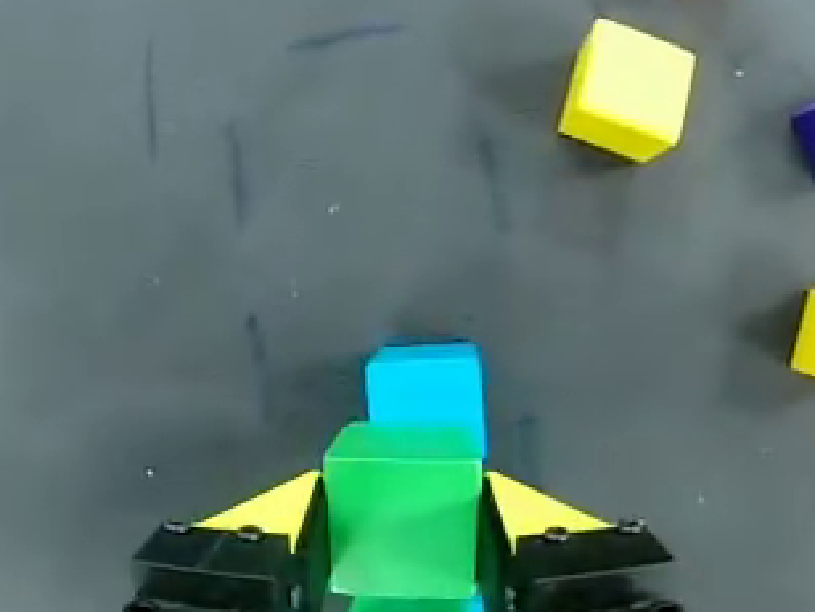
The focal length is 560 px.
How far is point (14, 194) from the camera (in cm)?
18.9
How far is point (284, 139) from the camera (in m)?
0.180
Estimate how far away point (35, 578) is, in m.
0.189
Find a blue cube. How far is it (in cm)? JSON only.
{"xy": [429, 385], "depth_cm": 14.5}
